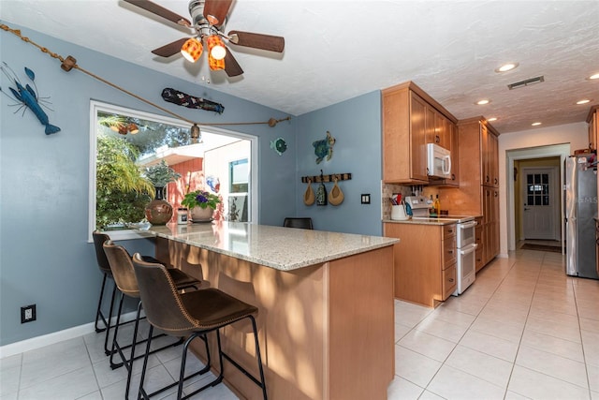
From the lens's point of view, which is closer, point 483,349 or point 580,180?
point 483,349

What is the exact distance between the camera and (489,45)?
2283 mm

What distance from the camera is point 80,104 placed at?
233 centimetres

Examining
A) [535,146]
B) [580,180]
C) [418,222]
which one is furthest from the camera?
[535,146]

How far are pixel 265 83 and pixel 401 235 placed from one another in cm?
234

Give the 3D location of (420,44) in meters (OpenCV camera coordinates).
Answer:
(1.03, -1.32, 2.28)

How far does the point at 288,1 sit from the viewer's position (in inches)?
70.6

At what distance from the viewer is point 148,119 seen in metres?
2.78

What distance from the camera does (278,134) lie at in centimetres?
397

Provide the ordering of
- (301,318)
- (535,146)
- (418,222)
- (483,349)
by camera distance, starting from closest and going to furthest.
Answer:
(301,318), (483,349), (418,222), (535,146)

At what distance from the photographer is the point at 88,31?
213 cm

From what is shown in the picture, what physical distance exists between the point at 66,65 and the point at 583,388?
4.31m

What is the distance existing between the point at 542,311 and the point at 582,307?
50 cm

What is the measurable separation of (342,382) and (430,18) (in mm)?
2399

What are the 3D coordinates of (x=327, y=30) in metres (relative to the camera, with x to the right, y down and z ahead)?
(0.22, -1.32, 2.10)

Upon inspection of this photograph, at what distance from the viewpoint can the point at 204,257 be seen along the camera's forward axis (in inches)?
76.9

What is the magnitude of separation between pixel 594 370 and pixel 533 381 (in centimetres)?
51

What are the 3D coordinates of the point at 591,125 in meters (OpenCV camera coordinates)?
(4.41, -1.12, 4.05)

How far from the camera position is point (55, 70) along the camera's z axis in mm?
2217

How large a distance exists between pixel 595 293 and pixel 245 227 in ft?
13.7

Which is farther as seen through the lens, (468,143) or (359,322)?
(468,143)

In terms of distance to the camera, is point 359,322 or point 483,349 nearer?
point 359,322

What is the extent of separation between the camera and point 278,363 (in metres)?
1.36
